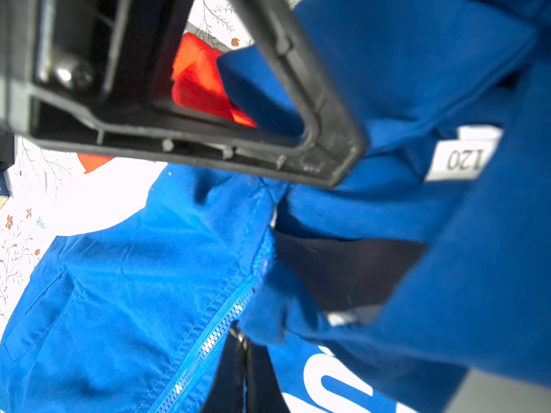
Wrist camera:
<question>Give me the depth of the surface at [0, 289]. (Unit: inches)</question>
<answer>10.2</answer>
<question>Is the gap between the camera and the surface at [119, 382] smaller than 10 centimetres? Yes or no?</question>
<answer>no</answer>
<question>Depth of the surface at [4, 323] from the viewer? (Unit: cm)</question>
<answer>24.9</answer>
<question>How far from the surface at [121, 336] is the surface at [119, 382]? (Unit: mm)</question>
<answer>34</answer>
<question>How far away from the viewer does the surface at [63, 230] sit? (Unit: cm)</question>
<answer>23.3</answer>
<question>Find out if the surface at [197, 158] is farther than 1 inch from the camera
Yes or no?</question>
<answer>yes</answer>
